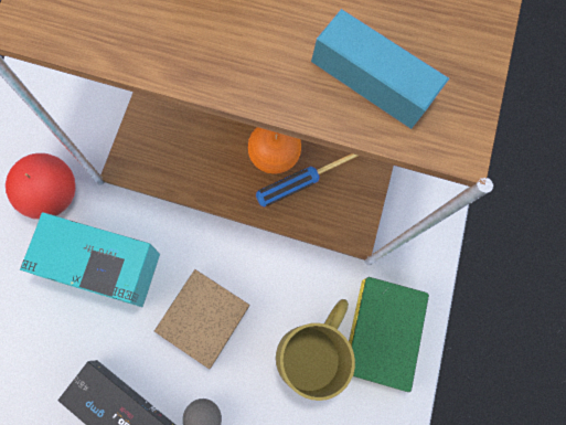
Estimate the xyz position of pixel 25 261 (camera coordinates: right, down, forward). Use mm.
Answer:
(-278, 53, 571)

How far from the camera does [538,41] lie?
5.072ft

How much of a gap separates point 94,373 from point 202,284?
151 mm

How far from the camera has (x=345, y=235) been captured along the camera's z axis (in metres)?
0.670

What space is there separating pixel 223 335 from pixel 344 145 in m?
0.331

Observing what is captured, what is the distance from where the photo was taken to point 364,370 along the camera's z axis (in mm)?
617

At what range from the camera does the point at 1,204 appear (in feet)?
2.159

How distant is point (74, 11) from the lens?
1.196 ft

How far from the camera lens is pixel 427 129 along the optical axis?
36.1 cm

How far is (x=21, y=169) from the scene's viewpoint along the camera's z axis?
59.8 centimetres

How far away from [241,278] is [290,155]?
0.159m

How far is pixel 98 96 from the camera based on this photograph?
700mm

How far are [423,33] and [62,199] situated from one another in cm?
43.6

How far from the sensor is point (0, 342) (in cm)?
62.1

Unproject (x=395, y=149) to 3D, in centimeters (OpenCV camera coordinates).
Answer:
(7.2, -4.0, 35.7)

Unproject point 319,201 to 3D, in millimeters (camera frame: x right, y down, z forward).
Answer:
(44, -14, 678)
